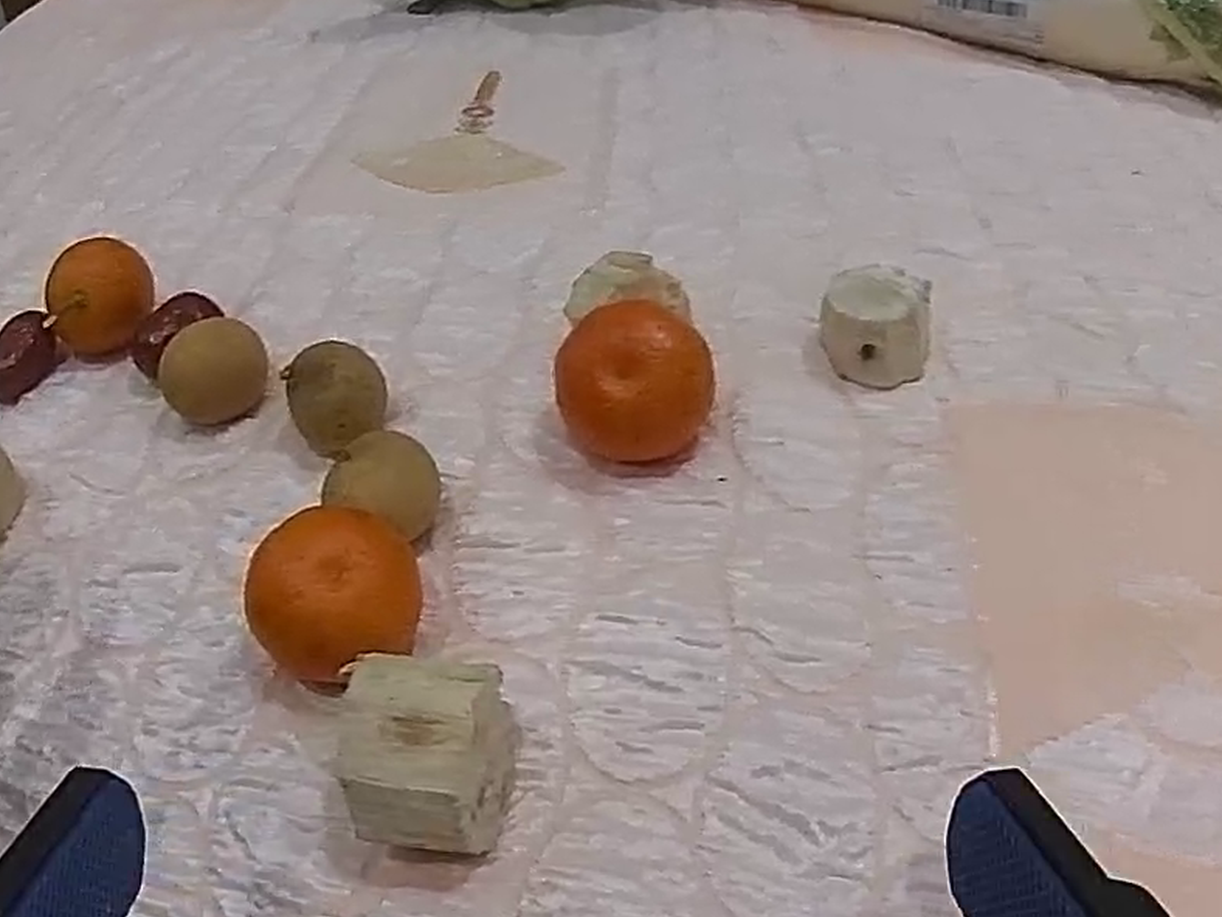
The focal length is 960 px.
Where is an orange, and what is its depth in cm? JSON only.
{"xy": [631, 376], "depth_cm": 19.5}
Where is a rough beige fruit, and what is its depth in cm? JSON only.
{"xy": [382, 474], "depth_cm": 18.6}
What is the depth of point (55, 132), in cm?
38.7
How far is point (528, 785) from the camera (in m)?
0.16
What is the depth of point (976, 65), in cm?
36.0
